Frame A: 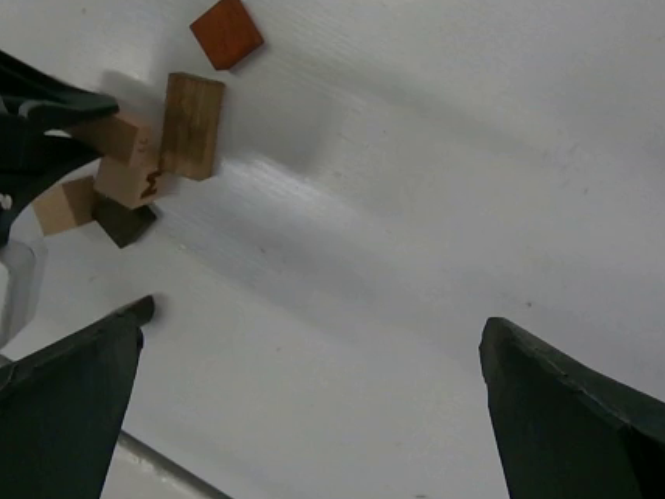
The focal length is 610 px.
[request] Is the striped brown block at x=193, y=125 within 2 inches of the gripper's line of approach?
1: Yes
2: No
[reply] 2
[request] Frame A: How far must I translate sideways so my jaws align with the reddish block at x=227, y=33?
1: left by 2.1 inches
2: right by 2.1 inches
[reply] 1
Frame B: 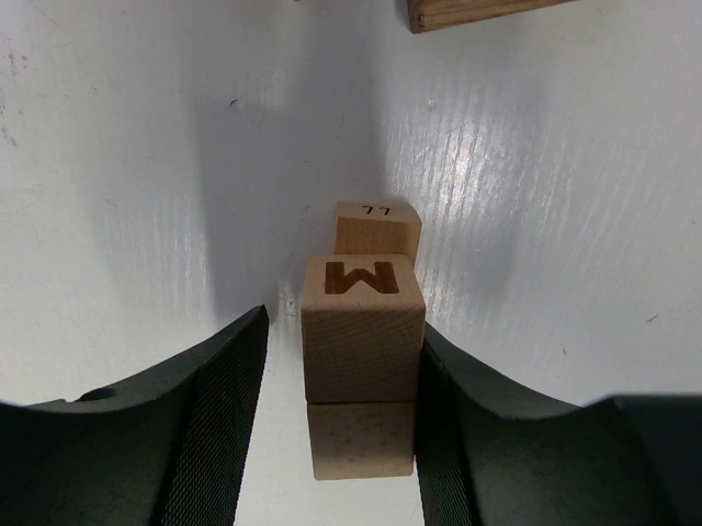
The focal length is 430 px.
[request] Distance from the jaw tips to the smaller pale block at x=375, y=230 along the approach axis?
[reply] 0.2 inches
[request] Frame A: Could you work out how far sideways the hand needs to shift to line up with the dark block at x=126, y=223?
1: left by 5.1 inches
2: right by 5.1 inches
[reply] 1
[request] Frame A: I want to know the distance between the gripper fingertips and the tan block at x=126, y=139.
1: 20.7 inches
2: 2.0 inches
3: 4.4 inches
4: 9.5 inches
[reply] 4
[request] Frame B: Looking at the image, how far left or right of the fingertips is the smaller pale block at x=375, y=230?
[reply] right by 0.5 inches
